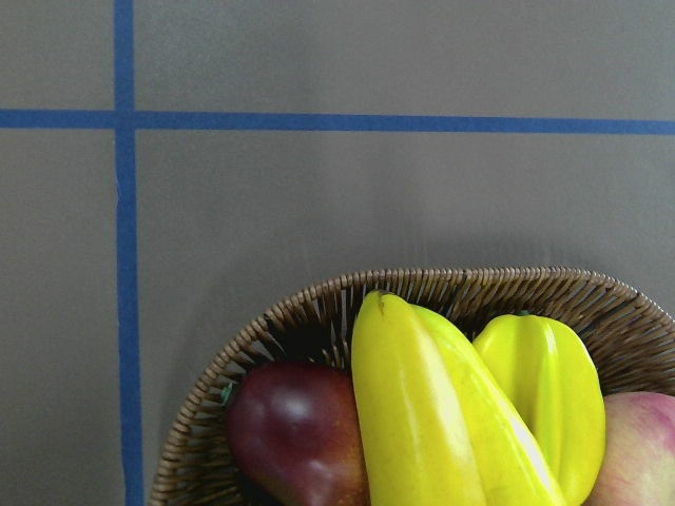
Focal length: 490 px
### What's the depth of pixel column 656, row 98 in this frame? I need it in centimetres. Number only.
34.5

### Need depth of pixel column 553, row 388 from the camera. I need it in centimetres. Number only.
22.8

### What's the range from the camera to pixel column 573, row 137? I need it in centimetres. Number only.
32.7

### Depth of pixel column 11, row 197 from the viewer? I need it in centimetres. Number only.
24.9

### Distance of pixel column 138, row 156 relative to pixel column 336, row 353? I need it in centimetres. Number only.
15.3

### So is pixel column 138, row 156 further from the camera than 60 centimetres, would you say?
no

